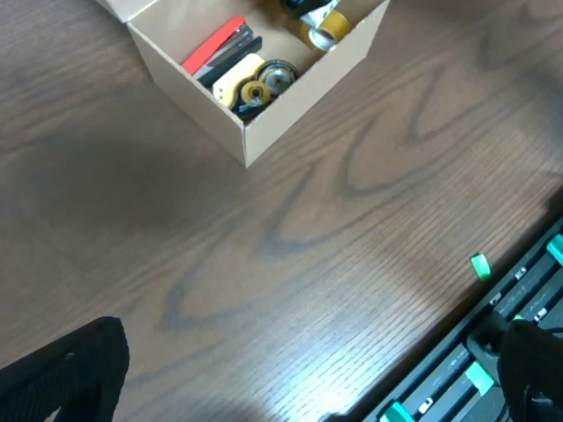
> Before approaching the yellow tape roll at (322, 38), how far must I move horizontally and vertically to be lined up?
right by 13 mm, up by 33 mm
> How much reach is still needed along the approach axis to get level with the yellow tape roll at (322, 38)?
about 387 mm
